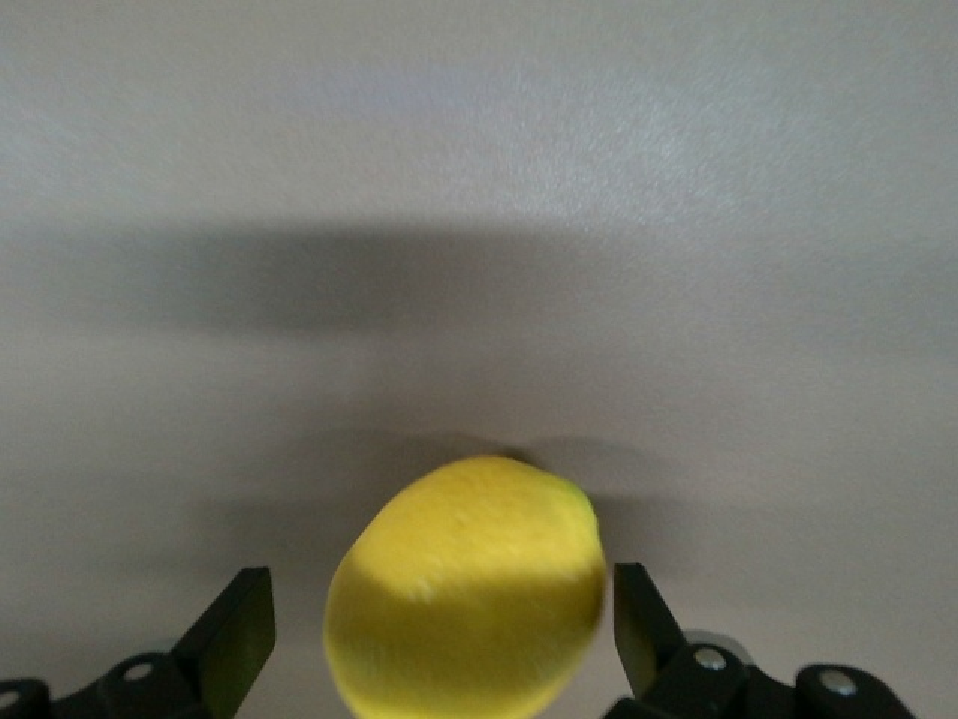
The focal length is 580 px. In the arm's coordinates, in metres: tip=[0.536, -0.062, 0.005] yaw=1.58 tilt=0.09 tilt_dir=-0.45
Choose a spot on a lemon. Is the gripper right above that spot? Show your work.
Lemon: at (464, 605)
Spot straight below the gripper: (444, 572)
Gap right in the image ≈ 0.009 m
Gap up in the image ≈ 0.016 m (measured parallel to the ground, though from here the point appears below the landing spot)
Image right, in the arm's axes = (cos(yaw), sin(yaw)) = (cos(1.58), sin(1.58)) = (-0.009, 1.000)
Image up, in the arm's axes = (-sin(yaw), cos(yaw)) = (-1.000, -0.009)
Move = gap right * image right + gap up * image up = 0.009 * (-0.009, 1.000) + 0.016 * (-1.000, -0.009) = (-0.016, 0.009) m
Target = tip + move = (0.536, -0.062) + (-0.016, 0.009) = (0.520, -0.053) m
Distance to move = sqrt((-0.016)^2 + 0.009^2) = 0.018 m
Lined up (within 0.02 m)? 0.018 < 0.02, so yes
